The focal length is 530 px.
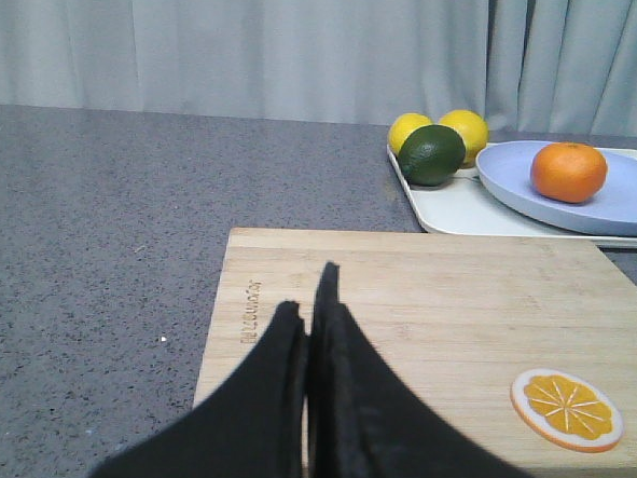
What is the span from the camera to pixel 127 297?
40.2 cm

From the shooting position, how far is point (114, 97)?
0.791 meters

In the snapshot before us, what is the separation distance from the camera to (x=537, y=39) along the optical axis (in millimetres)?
767

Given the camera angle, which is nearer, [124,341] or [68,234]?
[124,341]

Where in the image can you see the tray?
(457, 207)

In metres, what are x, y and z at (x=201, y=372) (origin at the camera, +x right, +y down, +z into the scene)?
(-0.069, 0.078, 0.315)

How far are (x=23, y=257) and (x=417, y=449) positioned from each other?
1.485ft

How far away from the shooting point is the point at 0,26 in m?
0.735

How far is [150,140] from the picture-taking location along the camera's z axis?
70.0 centimetres

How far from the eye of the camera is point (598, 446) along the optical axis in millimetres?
283

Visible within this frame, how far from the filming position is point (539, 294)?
1.344 feet

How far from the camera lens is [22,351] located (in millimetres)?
345

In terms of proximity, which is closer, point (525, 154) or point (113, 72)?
point (525, 154)

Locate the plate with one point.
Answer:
(629,201)

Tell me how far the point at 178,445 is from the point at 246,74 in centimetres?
77.2

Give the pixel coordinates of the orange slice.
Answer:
(566, 409)

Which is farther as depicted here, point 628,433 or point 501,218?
point 501,218

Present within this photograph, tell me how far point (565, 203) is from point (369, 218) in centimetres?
22.8

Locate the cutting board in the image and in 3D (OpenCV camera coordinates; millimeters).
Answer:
(425, 298), at (79, 44, 394)

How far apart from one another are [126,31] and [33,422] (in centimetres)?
60.5

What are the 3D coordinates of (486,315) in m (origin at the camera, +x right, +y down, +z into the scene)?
(0.120, 0.055, 0.382)
